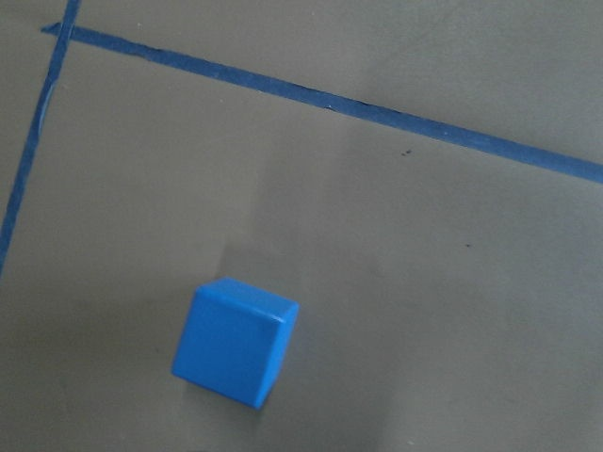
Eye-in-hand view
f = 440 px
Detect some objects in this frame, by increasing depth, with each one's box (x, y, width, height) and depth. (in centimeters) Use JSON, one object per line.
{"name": "blue cube", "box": [172, 278, 127, 131], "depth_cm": 22.3}
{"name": "blue tape", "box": [73, 27, 530, 156], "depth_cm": 24.7}
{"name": "blue tape", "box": [0, 0, 80, 278], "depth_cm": 29.6}

